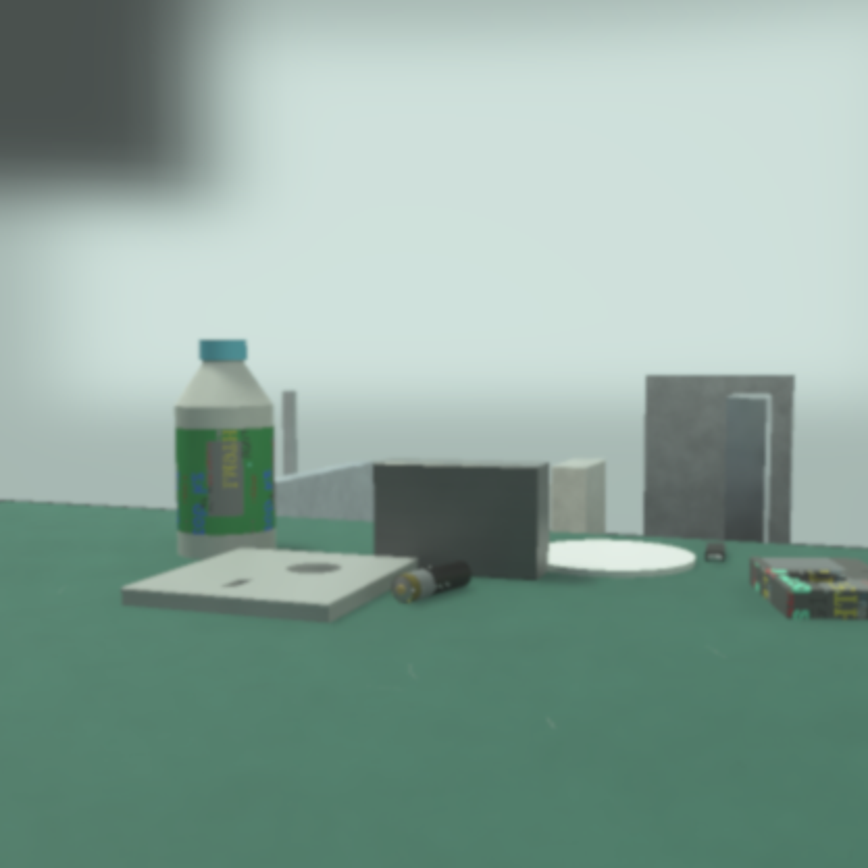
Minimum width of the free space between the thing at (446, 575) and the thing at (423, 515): 24 mm
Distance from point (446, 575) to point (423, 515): 61 mm
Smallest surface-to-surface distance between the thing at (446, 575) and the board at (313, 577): 11 mm
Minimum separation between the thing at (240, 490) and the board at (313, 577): 12 mm
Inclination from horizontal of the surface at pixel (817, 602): 90°
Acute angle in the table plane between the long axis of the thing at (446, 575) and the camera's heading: 37°
